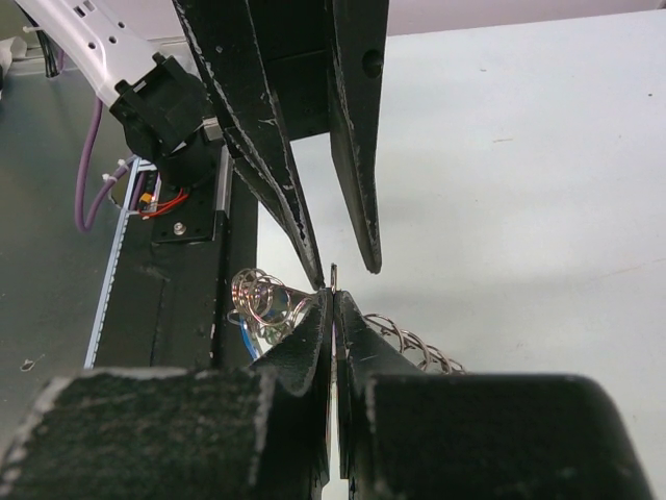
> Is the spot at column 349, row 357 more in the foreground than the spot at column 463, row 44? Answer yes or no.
yes
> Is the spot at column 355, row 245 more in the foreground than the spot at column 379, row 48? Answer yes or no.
no
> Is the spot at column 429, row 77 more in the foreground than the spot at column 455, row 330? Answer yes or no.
no
